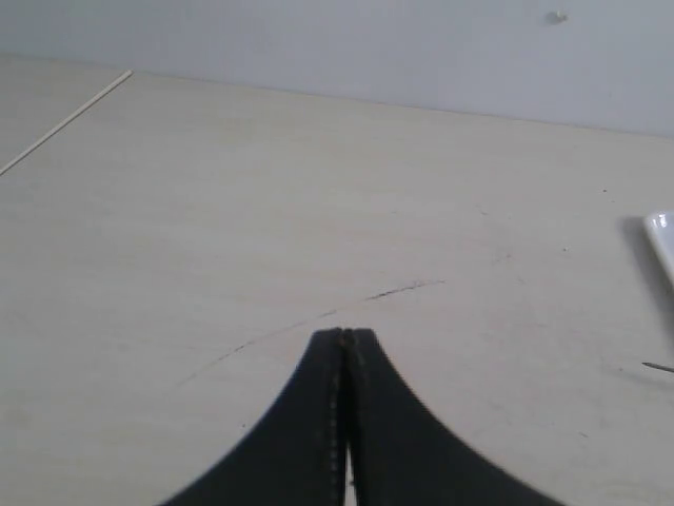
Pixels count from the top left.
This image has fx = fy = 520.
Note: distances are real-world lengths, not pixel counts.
Straight-line distance, pixel column 199, row 128 to pixel column 504, row 477: 55.2cm.
Straight-line distance, pixel column 492, row 23 to pixel column 63, row 141: 47.7cm.
Straight-line distance, pixel column 254, row 353 to pixel column 107, row 410: 8.6cm.
Of pixel column 254, row 353 and pixel column 63, row 141, the camera is farther from pixel column 63, row 141.
Pixel column 492, row 23 appears at a camera distance of 59.5cm.
